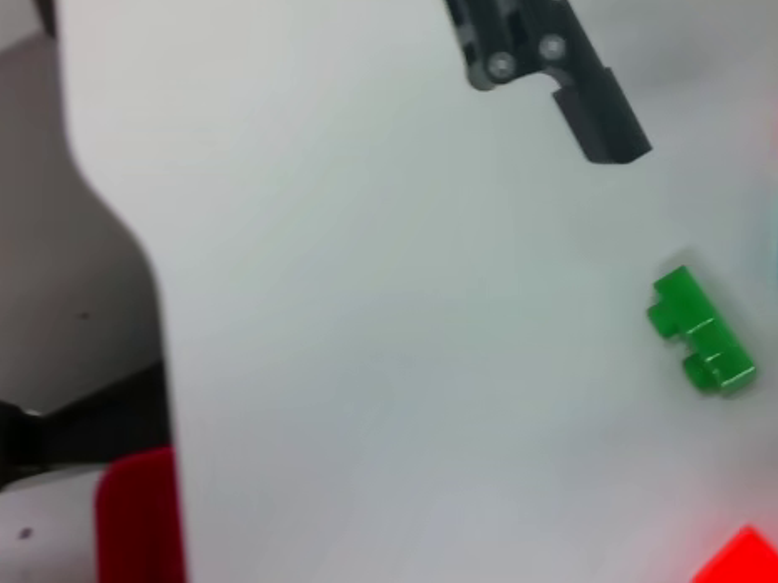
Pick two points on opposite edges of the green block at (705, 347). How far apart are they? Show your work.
True size ≈ 3.2 cm
Endpoints: (659, 278), (735, 391)
Apparent size = sqrt((735 - 659)^2 + (391 - 278)^2) = 136 px
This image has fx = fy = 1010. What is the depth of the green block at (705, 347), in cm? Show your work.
Depth = focal length * true size / apparent size = 1010 * 3.2 / 136 = 23.8 cm
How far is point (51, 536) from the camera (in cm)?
74.8
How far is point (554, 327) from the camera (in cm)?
26.2
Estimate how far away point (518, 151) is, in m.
0.279
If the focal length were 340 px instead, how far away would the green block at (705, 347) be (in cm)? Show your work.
Depth = focal length * true size / apparent size = 340 * 3.2 / 136 = 8.0 cm
